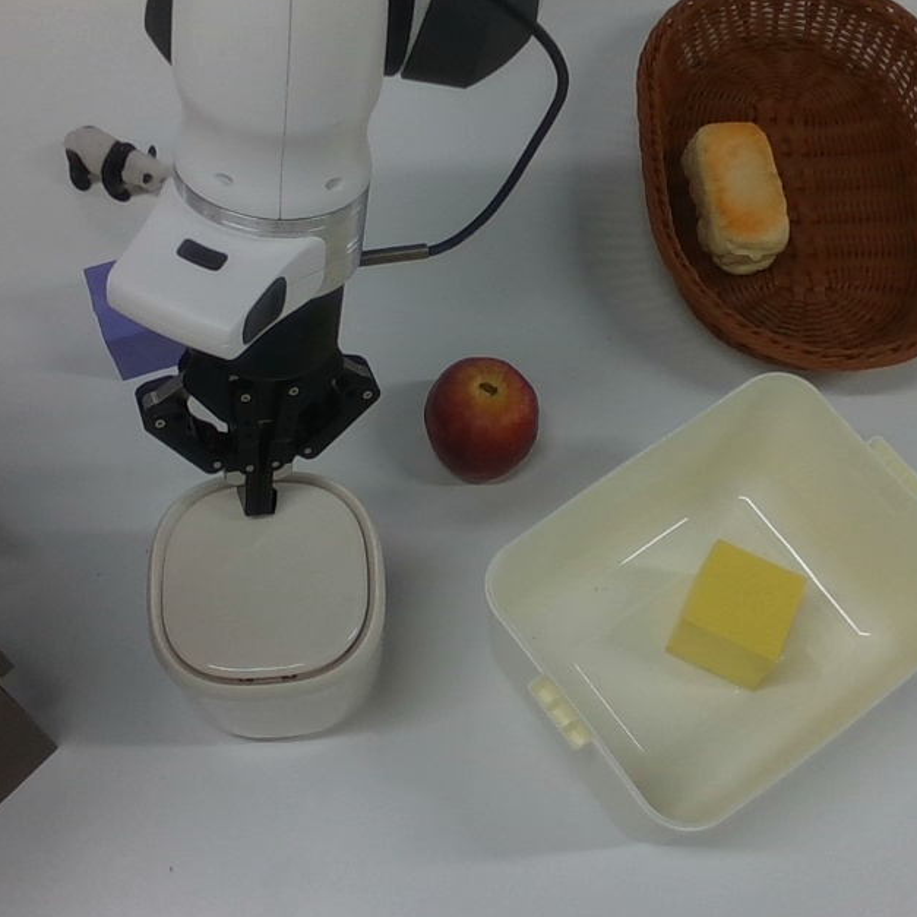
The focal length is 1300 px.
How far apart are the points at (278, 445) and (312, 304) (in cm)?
11.6
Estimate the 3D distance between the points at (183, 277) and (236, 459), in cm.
16.9
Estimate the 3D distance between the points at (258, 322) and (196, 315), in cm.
2.8
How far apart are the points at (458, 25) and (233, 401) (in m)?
0.212
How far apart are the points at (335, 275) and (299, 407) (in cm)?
10.3
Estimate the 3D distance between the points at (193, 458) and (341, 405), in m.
0.082
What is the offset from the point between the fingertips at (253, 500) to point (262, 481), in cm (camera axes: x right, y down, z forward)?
0.8, -1.2, -2.4
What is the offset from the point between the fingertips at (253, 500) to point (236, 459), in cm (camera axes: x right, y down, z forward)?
-0.3, -2.4, -4.7
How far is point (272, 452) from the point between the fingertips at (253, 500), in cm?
5.4
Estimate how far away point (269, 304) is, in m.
0.558
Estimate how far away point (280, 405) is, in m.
0.670
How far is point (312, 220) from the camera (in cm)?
55.3
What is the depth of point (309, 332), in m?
0.613
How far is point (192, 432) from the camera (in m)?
0.673
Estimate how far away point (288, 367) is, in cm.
62.2
